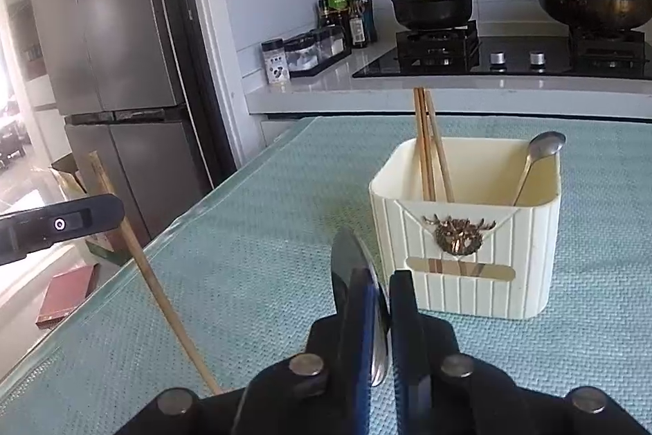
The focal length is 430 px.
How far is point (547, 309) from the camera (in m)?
0.36
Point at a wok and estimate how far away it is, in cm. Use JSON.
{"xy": [594, 1], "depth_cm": 76.6}
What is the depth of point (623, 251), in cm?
40.9
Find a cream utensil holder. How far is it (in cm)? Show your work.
Pixel: (480, 255)
Endpoints: (374, 216), (556, 233)
Span in the image = sqrt((556 - 374)**2 + (233 - 216)**2) = 183 px
Actual span ~ 15.1 cm
Distance = focal length * actual span / span in the image = 430 * 15.1 / 183 = 35.5 cm
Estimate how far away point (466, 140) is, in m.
0.43
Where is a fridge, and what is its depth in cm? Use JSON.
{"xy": [99, 1], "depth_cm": 97.5}
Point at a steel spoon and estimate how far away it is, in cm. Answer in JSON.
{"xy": [545, 145], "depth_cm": 38.3}
